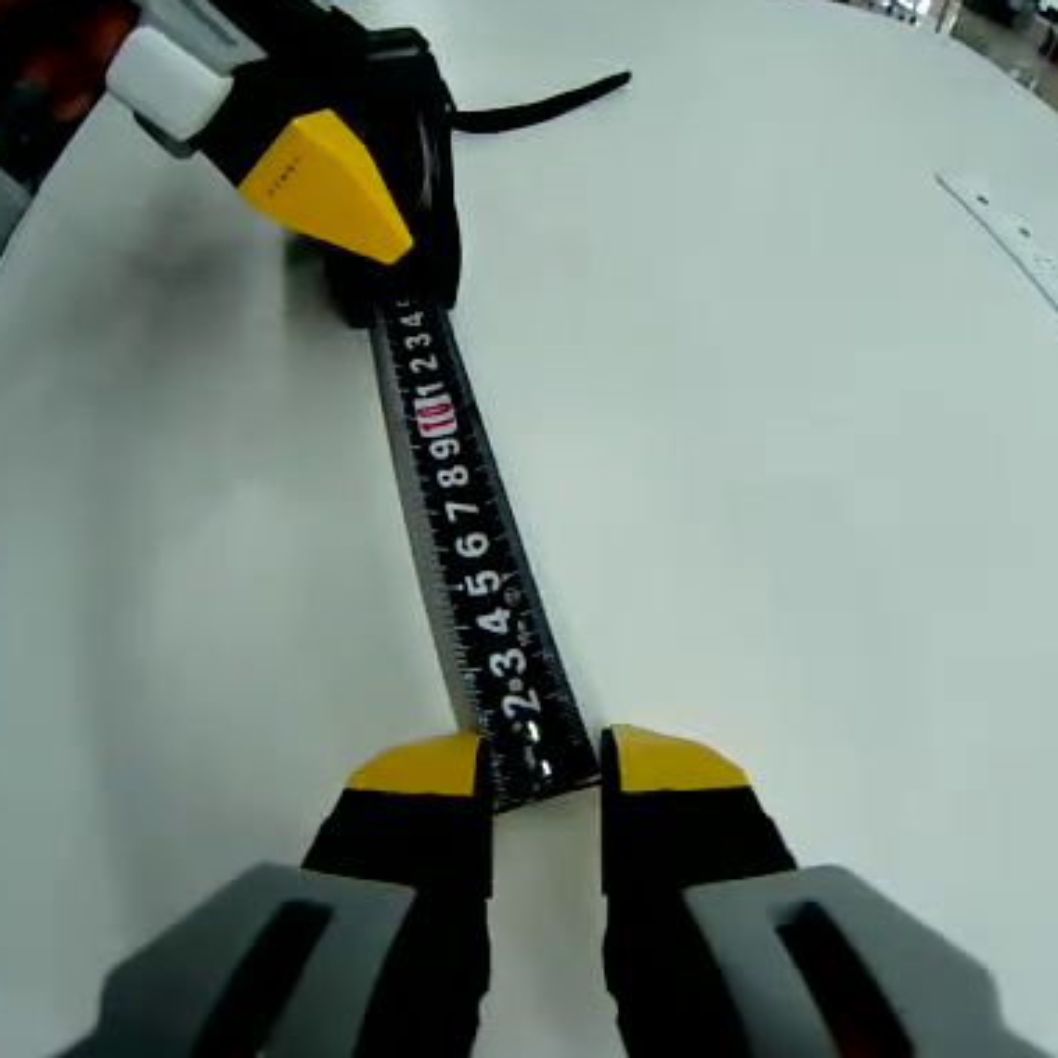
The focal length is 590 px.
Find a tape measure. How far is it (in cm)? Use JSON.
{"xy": [491, 627], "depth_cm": 12.1}
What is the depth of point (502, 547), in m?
0.134
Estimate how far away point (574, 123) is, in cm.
26.8
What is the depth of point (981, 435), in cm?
18.2
